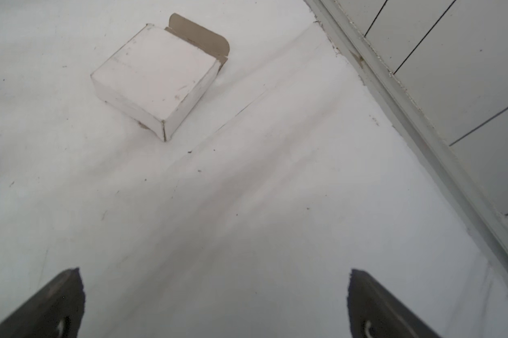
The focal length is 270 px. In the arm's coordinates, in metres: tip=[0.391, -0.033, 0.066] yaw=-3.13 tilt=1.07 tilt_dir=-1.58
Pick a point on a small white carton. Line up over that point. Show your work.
Small white carton: at (159, 80)
Where the gripper would land: (215, 298)
Error right in the image: about -0.040 m
Error up in the image: about 0.109 m
Image right, in the arm's axes = (cos(yaw), sin(yaw)) = (cos(-3.13), sin(-3.13)) = (-1.000, -0.012)
Image up, in the arm's axes = (-sin(yaw), cos(yaw)) = (0.012, -1.000)
Move = error right * image right + error up * image up = -0.040 * (-1.000, -0.012) + 0.109 * (0.012, -1.000) = (0.041, -0.109) m
Target = tip + move = (0.391, -0.033) + (0.041, -0.109) = (0.432, -0.142) m
Distance to move = sqrt(0.041^2 + (-0.109)^2) = 0.116 m
Lined up before moving (within 0.02 m)? 0.116 >= 0.02, so no
